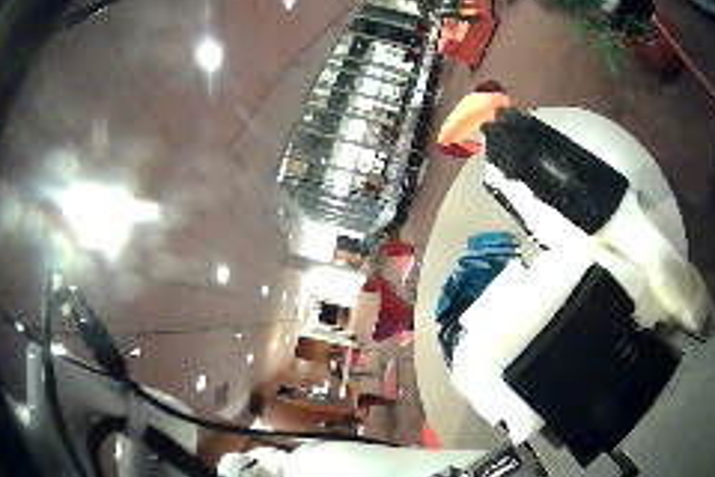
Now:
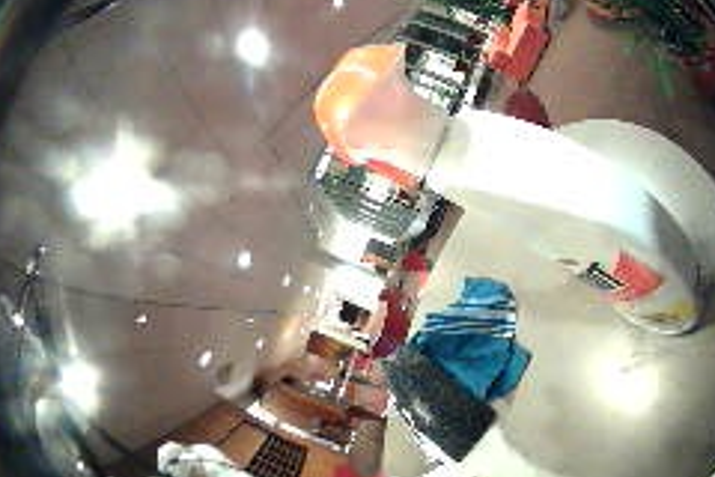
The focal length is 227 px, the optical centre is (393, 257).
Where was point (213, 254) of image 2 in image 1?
[192, 272]
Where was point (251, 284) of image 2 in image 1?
[232, 299]
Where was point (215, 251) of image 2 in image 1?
[195, 269]
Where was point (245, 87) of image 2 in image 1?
[205, 96]
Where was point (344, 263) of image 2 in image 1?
[317, 264]
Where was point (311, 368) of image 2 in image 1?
[303, 375]
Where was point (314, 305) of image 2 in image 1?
[293, 311]
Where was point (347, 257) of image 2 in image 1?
[318, 258]
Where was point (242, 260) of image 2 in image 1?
[221, 275]
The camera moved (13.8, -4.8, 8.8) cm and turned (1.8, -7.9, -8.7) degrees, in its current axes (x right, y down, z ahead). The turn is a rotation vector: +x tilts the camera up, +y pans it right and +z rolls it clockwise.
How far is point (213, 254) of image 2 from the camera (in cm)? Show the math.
Match in image 1: (192, 272)
Lens distortion: too large to triangulate
Depth ≈ 238.8 cm
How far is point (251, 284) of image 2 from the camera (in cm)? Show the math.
Match in image 1: (232, 299)
Lens distortion: too large to triangulate
Depth ≈ 343.2 cm
